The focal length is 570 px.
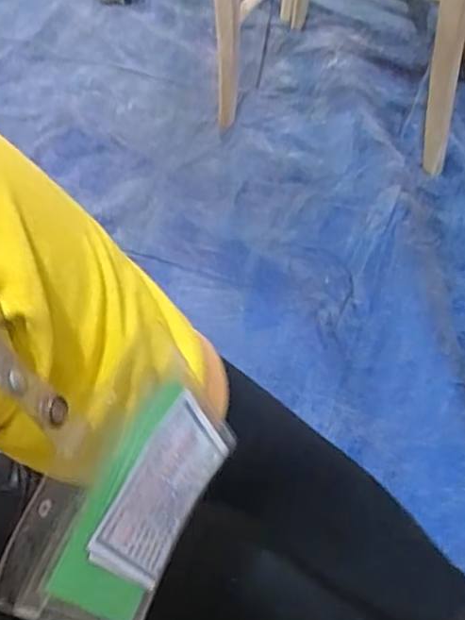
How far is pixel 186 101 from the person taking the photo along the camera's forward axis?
4.853 feet

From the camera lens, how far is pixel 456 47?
1.126 meters

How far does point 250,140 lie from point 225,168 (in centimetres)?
10.0

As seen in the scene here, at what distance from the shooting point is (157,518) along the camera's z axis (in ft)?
0.732

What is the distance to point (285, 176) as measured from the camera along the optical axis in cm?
128.6

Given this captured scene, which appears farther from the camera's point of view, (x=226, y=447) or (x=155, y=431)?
(x=226, y=447)

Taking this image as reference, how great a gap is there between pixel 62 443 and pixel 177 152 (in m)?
1.173

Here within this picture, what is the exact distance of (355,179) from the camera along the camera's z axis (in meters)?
1.222

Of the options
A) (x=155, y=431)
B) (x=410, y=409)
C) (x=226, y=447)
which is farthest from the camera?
(x=410, y=409)

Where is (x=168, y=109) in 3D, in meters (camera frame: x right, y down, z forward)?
(-0.116, -0.399, 1.422)

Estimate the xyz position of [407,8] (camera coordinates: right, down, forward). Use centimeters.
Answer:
(44.6, -70.8, 156.2)

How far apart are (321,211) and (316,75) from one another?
0.450 m

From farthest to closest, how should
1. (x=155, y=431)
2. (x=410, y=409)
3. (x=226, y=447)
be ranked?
(x=410, y=409) → (x=226, y=447) → (x=155, y=431)

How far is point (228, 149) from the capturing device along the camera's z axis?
1.339 meters

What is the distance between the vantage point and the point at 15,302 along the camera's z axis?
0.549 ft

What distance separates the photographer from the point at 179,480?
233mm

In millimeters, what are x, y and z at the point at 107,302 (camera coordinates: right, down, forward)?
(-38, 0, 199)

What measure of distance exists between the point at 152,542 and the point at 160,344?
78 millimetres

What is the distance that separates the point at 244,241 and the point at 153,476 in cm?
95.3

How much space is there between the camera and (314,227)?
117.7 centimetres

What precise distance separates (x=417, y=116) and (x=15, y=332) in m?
1.292
